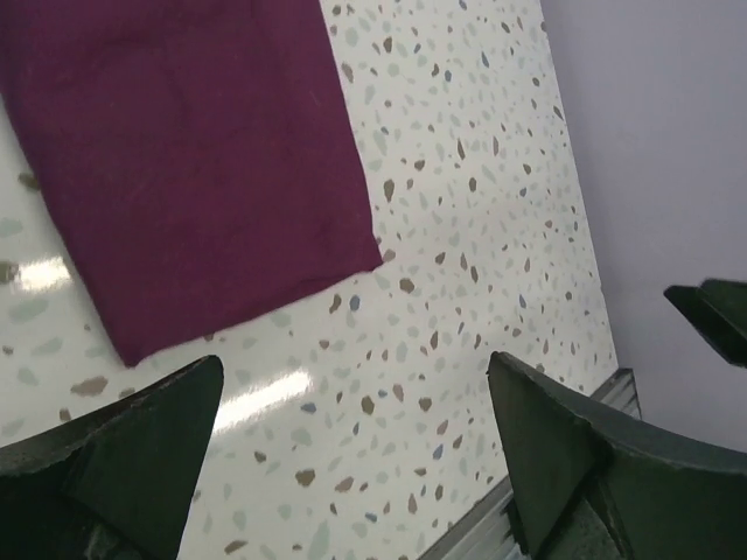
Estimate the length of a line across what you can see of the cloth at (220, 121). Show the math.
Actual size ~ 24.8 cm
Endpoints: (42, 192), (338, 76)
Size in pixels = sqrt((338 - 42)**2 + (192 - 76)**2) = 318 px
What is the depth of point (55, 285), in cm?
28.5
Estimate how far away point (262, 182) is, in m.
0.354
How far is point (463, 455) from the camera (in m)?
0.515
